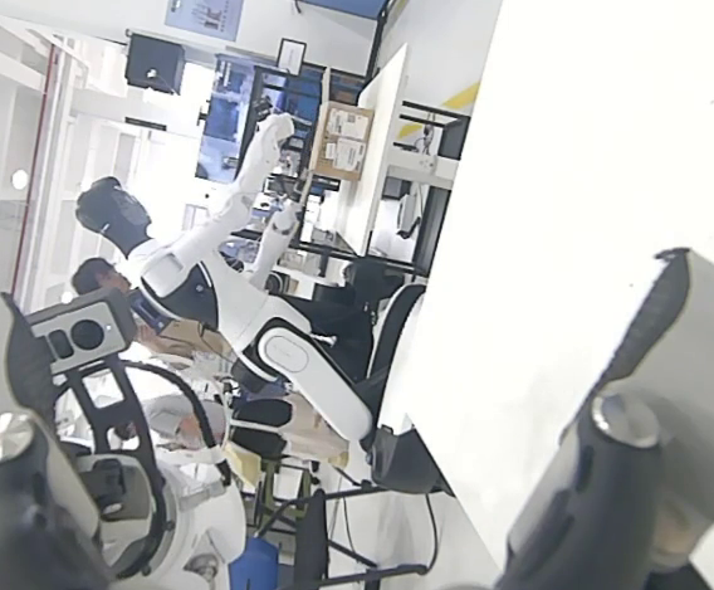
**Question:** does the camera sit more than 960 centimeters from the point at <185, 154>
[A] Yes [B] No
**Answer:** B

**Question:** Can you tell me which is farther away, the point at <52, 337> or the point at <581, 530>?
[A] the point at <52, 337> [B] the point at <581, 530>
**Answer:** A

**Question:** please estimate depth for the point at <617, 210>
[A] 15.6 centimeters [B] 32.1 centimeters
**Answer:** B

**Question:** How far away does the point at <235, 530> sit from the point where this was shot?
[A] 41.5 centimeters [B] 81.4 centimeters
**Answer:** A

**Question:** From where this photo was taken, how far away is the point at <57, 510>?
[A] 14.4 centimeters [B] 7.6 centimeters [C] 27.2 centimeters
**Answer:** B

